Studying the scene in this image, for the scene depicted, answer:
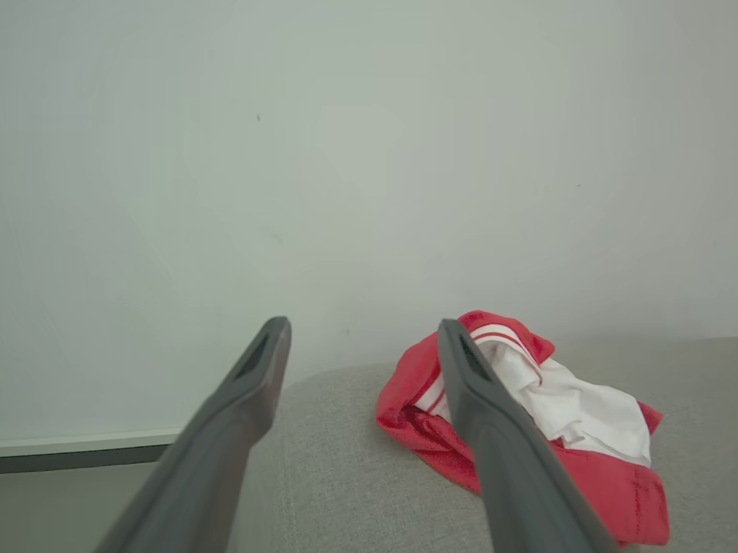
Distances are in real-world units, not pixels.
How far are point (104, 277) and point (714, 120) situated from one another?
3.635ft

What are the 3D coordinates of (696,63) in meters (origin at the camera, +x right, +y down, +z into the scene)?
(0.581, -0.380, 0.655)

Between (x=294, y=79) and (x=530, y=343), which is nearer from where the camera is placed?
(x=530, y=343)

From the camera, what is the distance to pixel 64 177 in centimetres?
48.6

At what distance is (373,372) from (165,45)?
0.469 metres

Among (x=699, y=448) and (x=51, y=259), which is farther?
(x=51, y=259)

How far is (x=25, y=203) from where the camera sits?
0.483 metres

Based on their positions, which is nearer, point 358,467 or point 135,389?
point 358,467

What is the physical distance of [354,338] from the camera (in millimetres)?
682

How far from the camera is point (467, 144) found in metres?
0.606

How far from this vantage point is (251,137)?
527mm

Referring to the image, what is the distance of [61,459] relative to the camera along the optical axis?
2.011 feet

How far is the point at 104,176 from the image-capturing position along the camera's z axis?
49.8 cm

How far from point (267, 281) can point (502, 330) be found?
427mm

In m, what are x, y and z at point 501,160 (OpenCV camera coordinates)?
(0.217, -0.190, 0.629)

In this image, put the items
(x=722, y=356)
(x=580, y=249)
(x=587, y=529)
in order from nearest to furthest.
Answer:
(x=587, y=529), (x=722, y=356), (x=580, y=249)

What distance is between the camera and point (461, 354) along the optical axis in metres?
0.092

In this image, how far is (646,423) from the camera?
0.923 ft

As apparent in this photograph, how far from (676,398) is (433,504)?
306 millimetres

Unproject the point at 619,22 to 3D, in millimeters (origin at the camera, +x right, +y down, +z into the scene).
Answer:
(395, -402, 596)

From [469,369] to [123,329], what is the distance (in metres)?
0.635

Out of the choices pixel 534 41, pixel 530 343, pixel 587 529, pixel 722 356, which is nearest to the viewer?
pixel 587 529

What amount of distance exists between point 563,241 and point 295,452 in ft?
2.074
